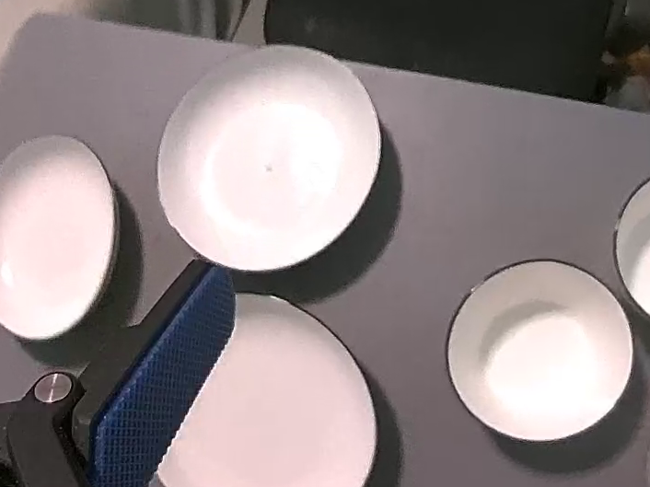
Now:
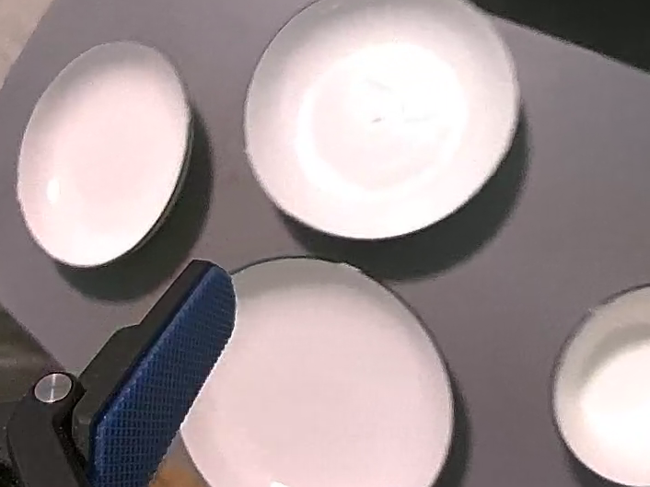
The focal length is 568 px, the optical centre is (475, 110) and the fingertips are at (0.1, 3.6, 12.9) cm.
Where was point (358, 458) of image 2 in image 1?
[301, 461]
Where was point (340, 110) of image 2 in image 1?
[236, 167]
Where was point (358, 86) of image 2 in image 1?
[249, 144]
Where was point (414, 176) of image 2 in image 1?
[306, 210]
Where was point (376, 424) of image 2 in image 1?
[311, 429]
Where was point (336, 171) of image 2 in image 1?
[241, 218]
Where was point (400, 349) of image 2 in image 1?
[319, 359]
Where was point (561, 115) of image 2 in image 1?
[430, 138]
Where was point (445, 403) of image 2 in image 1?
[366, 400]
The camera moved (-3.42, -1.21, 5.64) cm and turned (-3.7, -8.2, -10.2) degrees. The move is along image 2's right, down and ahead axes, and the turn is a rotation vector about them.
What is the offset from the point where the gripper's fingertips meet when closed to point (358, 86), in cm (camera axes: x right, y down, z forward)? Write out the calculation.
Same point in image 1: (249, 144)
Lens distortion: too large to triangulate
Estimated depth ≈ 37.3 cm
Right of the camera = (x − centre x) × depth / focal length = (358 − 475) × 37.3 / 568 = -7.7 cm
Down from the camera = (y − centre y) × depth / focal length = (86 − 110) × 37.3 / 568 = -1.6 cm
Offset = (right, down, depth) − fingertips = (-7.7, -1.6, 37.3) − (0.1, 3.6, 12.9) = (-7.8, -5.2, 24.4) cm
Between the fingers? no
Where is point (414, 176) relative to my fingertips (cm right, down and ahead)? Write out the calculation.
Same point in image 1: (306, 210)
Lens distortion: too large to triangulate
Estimated depth ≈ 34.9 cm
Right of the camera = (x − centre x) × depth / focal length = (414 − 475) × 34.9 / 568 = -3.7 cm
Down from the camera = (y − centre y) × depth / focal length = (176 − 110) × 34.9 / 568 = 4.1 cm
Offset = (right, down, depth) − fingertips = (-3.7, 4.1, 34.9) − (0.1, 3.6, 12.9) = (-3.8, 0.5, 22.0) cm
Between the fingers? no
